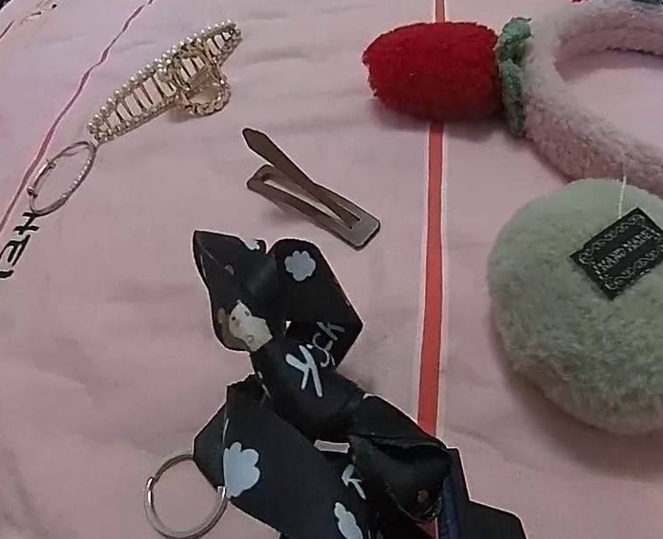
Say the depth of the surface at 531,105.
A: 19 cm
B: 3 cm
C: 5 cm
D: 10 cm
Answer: A
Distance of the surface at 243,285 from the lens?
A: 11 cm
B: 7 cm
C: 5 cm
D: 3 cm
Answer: A
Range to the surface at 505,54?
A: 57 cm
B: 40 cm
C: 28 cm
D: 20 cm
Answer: D
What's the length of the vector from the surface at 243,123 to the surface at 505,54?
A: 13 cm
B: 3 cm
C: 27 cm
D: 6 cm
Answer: A
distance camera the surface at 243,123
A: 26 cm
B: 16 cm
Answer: A
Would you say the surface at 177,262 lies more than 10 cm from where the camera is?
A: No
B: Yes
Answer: B
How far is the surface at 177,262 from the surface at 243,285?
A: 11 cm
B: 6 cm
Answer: A
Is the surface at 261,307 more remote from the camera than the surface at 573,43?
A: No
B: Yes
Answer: A
